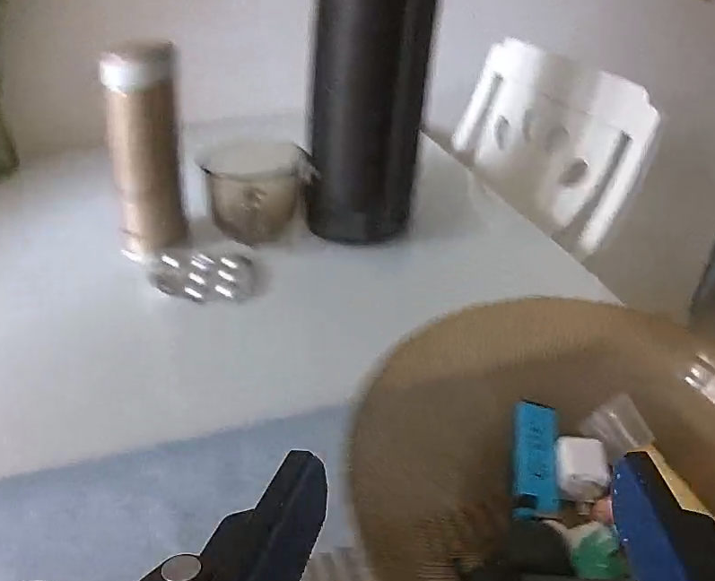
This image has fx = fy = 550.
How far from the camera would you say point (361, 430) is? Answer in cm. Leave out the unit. 24.9
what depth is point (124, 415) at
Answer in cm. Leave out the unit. 34.3
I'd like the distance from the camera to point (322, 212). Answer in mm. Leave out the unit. 531
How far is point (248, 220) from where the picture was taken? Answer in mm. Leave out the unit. 503
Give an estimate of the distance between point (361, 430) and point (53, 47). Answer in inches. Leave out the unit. 30.3
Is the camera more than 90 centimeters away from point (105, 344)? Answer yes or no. No
